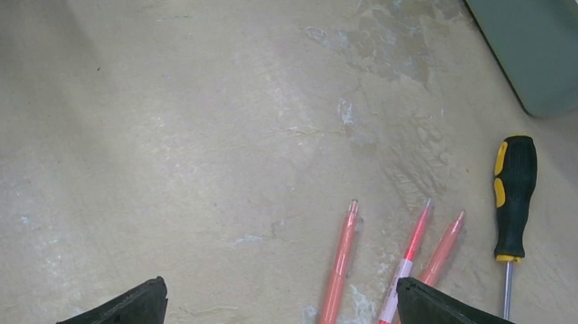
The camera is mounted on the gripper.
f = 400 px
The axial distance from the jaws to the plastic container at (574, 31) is 180 millimeters.
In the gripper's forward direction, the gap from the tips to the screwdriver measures 149 millimeters.
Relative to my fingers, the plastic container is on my right.
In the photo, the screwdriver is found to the right of the gripper.
